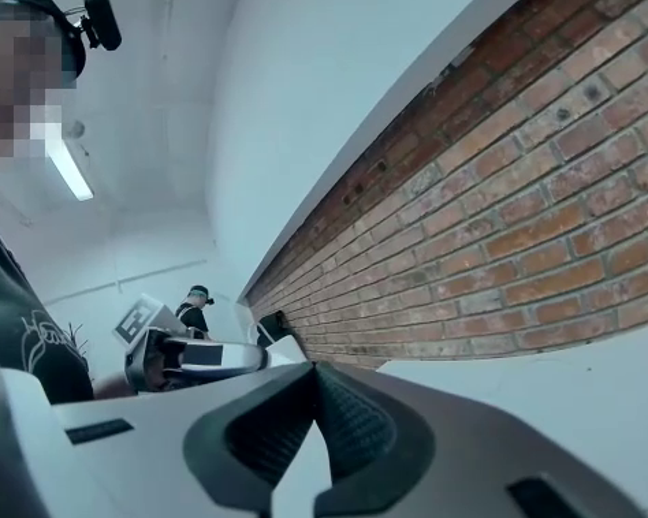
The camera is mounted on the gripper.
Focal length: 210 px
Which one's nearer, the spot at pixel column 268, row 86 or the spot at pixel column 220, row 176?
the spot at pixel column 268, row 86

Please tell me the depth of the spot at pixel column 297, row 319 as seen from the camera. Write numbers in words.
five feet

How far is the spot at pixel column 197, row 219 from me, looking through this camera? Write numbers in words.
nine feet

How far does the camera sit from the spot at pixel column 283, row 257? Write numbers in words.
four feet

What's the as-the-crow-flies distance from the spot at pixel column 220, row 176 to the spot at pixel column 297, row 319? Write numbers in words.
five feet

